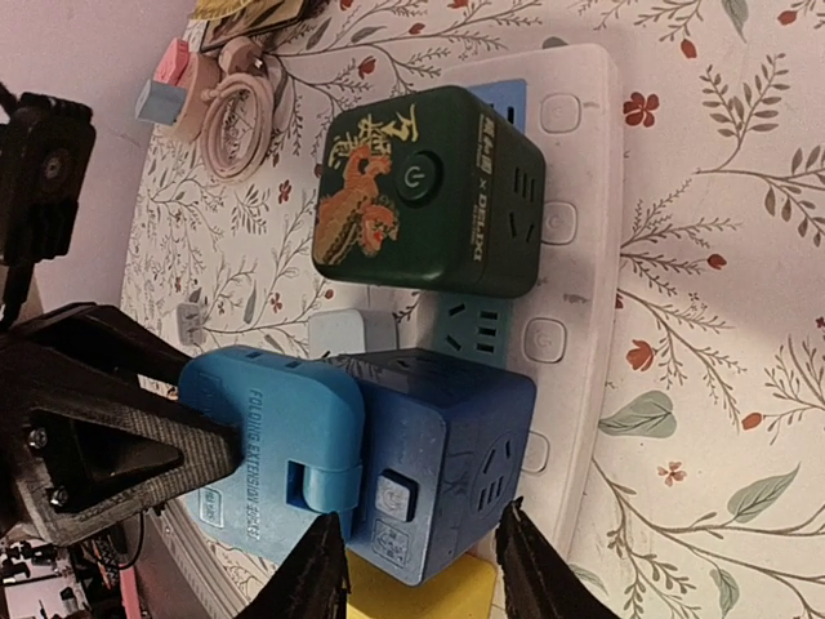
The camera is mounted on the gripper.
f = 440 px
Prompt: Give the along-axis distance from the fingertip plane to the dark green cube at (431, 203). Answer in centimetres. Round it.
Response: 5 cm

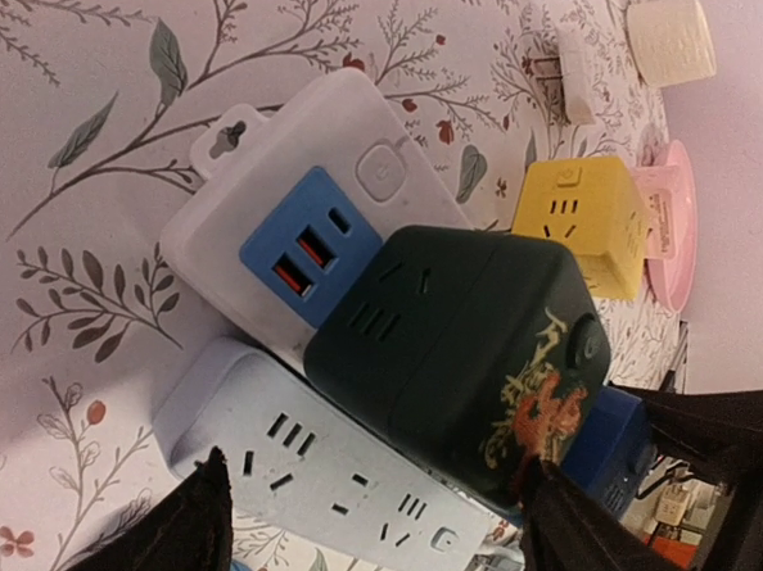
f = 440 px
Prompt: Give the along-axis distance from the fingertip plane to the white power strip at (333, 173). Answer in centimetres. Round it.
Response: 6 cm

